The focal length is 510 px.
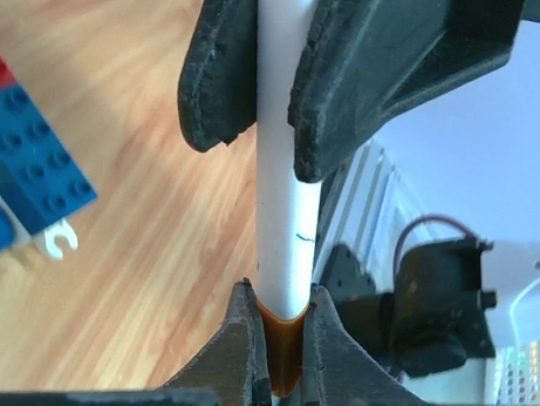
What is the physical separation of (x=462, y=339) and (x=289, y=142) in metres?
0.308

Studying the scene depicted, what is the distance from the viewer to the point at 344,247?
498 mm

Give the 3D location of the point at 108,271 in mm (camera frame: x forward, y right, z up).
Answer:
(298, -94, -41)

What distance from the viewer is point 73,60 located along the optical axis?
33.2 centimetres

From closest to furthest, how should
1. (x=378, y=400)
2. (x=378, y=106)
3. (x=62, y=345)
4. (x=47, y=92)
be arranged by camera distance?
(x=378, y=400), (x=378, y=106), (x=62, y=345), (x=47, y=92)

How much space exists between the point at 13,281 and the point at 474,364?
63.0 centimetres

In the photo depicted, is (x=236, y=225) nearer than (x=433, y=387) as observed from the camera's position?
Yes

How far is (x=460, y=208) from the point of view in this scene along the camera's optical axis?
687mm

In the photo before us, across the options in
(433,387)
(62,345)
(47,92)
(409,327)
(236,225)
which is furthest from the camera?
(433,387)

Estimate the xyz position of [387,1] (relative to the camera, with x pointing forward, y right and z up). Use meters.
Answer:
(0.076, 0.018, 0.030)

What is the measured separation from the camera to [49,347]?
10.15 inches

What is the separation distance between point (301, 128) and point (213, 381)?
0.136ft

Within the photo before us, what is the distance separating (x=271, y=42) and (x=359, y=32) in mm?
15

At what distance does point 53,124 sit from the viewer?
305mm

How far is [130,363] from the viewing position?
288 millimetres

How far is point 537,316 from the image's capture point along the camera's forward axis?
32.2cm

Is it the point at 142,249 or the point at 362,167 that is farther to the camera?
the point at 362,167

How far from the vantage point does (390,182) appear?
65.6 cm

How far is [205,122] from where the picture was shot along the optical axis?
0.080 meters

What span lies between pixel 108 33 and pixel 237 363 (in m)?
0.330

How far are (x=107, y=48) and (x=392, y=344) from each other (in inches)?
11.56

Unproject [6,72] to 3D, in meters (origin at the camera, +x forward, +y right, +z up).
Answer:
(0.235, -0.118, 0.058)
